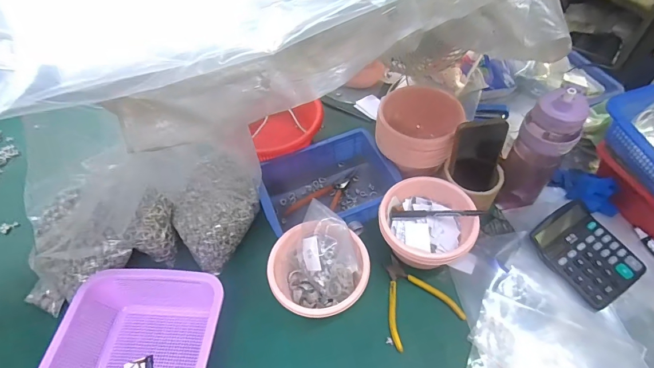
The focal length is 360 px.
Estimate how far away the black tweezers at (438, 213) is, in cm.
58.6
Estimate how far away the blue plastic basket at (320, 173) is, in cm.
68.8
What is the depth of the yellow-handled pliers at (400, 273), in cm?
58.6
